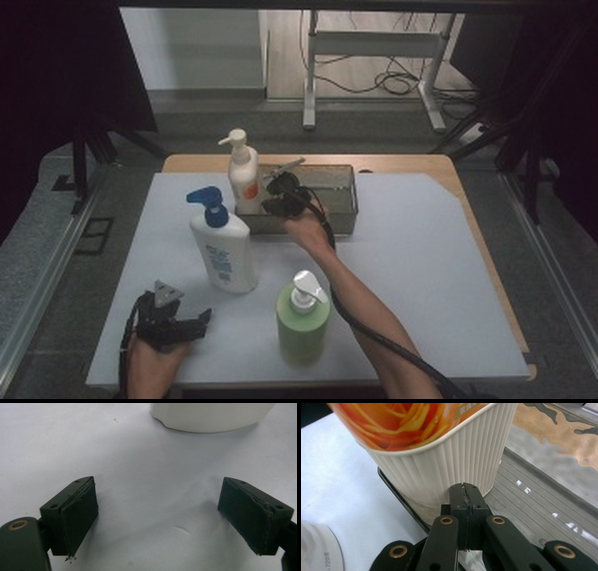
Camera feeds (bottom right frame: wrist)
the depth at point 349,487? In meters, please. approximately 0.196 m
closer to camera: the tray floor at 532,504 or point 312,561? point 312,561
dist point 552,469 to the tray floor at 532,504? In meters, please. approximately 0.049 m
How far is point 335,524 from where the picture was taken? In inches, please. approximately 6.8 in
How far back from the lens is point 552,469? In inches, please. approximately 6.9 in
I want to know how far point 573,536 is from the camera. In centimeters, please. approximately 15.2 cm
